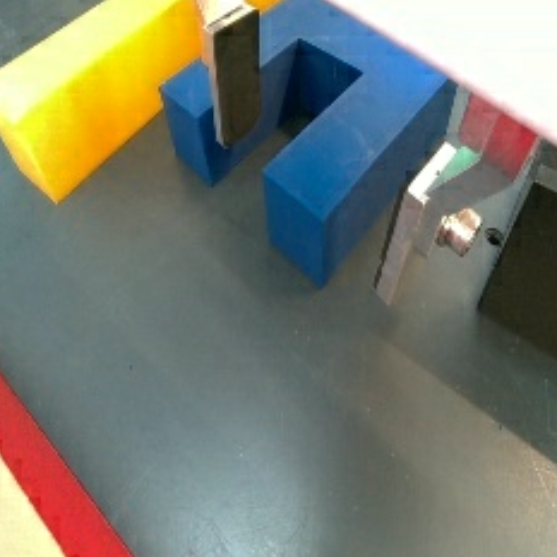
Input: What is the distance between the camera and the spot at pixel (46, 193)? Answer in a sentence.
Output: In this image, the depth of the spot at pixel (46, 193) is roughly 7 inches.
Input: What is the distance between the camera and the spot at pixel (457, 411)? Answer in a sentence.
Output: In this image, the depth of the spot at pixel (457, 411) is roughly 5 inches.
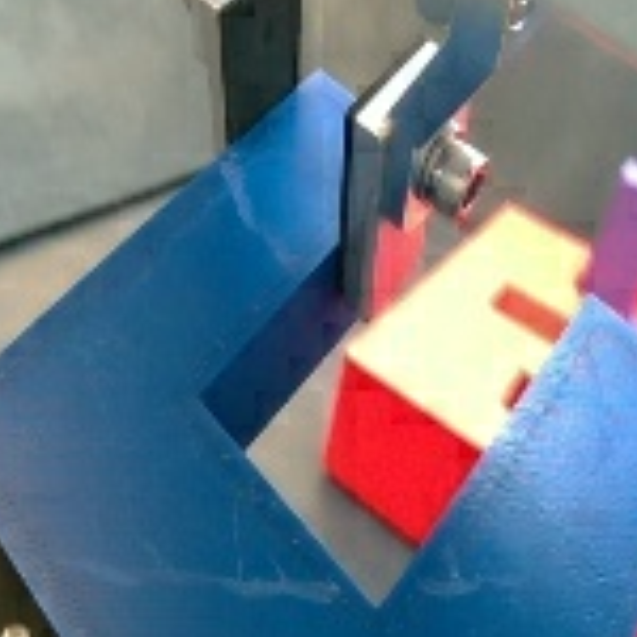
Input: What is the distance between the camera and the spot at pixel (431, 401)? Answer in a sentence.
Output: In this image, the depth of the spot at pixel (431, 401) is roughly 11 inches.
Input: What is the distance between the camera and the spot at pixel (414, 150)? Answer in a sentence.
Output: In this image, the depth of the spot at pixel (414, 150) is roughly 5 inches.
